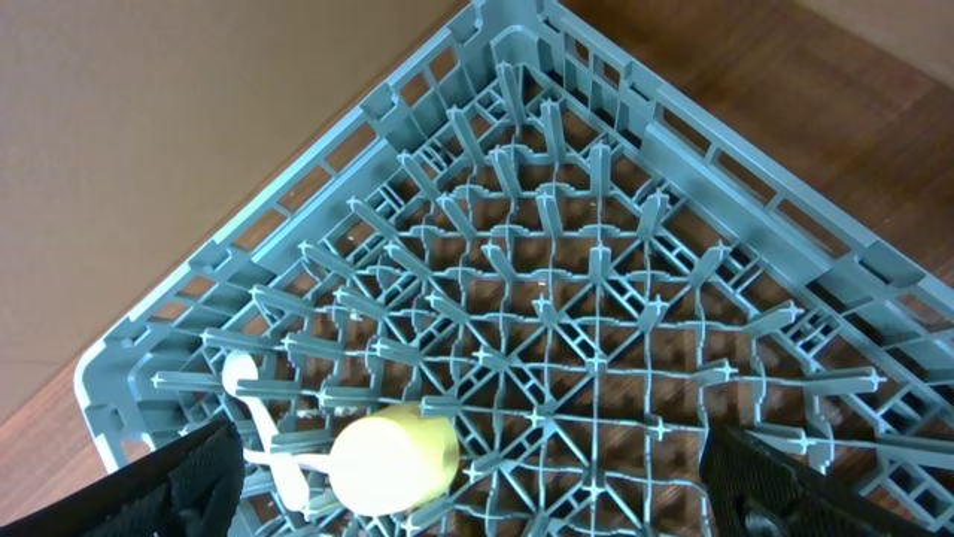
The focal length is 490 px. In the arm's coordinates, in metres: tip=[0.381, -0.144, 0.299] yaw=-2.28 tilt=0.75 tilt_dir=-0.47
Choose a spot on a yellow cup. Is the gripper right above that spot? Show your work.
Yellow cup: at (391, 461)
Where the gripper would land: (556, 424)
Offset right in the image ≈ -0.095 m
Offset up in the image ≈ -0.022 m
Image right, in the arm's axes = (cos(yaw), sin(yaw)) = (cos(-2.28), sin(-2.28)) = (-0.651, -0.759)
Image up, in the arm's axes = (-sin(yaw), cos(yaw)) = (0.759, -0.651)
Move = offset right · image right + offset up · image up = -0.095 · (-0.651, -0.759) + (-0.022) · (0.759, -0.651) = (0.045, 0.086) m
Goal = tip + move = (0.381, -0.144) + (0.045, 0.086) = (0.426, -0.058) m
Distance to move = √(0.045² + 0.086²) = 0.097 m
Lined up (within 0.02 m)? 0.097 ≥ 0.02, so no
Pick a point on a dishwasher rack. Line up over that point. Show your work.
Dishwasher rack: at (596, 300)
Where the gripper would land: (556, 424)
Offset right in the image ≈ 0.036 m
Offset up in the image ≈ 0.094 m
Image right, in the arm's axes = (cos(yaw), sin(yaw)) = (cos(-2.28), sin(-2.28)) = (-0.651, -0.759)
Image up, in the arm's axes = (-sin(yaw), cos(yaw)) = (0.759, -0.651)
Move = offset right · image right + offset up · image up = 0.036 · (-0.651, -0.759) + 0.094 · (0.759, -0.651) = (0.048, -0.089) m
Goal = tip + move = (0.381, -0.144) + (0.048, -0.089) = (0.429, -0.233) m
Distance to move = √(0.048² + (-0.089)²) = 0.101 m
Lined up already (within 0.02 m)? 0.101 ≥ 0.02, so no
